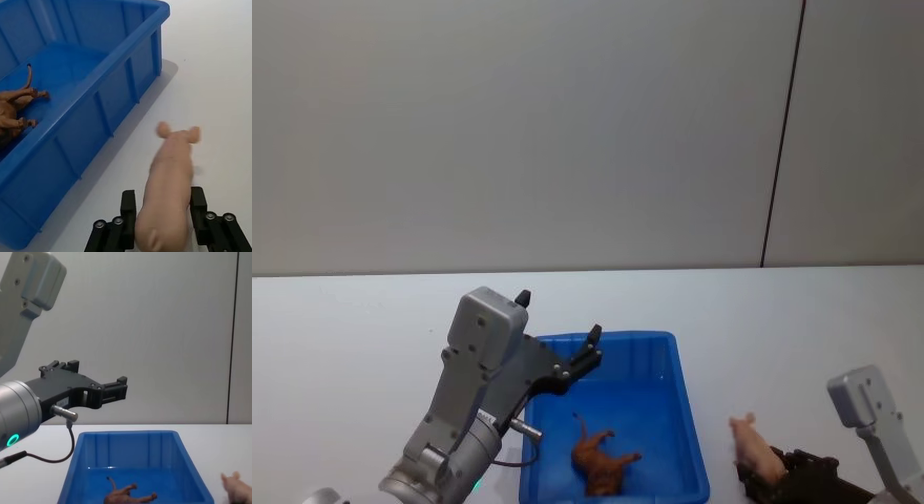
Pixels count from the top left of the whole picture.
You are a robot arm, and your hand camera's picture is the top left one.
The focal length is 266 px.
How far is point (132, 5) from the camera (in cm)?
26.2
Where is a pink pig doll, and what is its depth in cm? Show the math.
Position in the image: (170, 184)
Edges: (145, 186), (189, 191)
Size in the image = sqrt((189 - 145)**2 + (191 - 186)**2) = 44 px
Real size ~ 2.8 cm
Distance from the camera = focal length * real size / size in the image = 266 * 2.8 / 44 = 16.9 cm
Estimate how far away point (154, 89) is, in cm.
28.1
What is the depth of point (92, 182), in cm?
21.2
